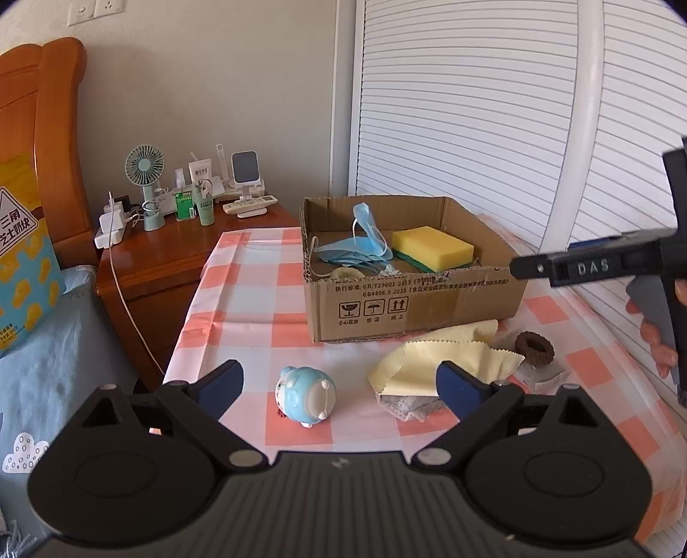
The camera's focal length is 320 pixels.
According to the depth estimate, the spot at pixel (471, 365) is 0.253 metres from the camera.
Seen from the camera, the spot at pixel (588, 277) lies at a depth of 0.150 metres.
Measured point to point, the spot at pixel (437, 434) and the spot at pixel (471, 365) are 0.066 metres apart.
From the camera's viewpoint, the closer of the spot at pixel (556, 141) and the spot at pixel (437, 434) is the spot at pixel (437, 434).
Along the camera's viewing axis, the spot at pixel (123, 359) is 0.570 metres out.
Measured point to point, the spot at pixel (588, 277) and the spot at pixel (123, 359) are 0.766 metres apart.
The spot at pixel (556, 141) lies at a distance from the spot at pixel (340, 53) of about 0.744 metres.
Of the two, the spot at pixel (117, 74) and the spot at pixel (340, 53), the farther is the spot at pixel (340, 53).
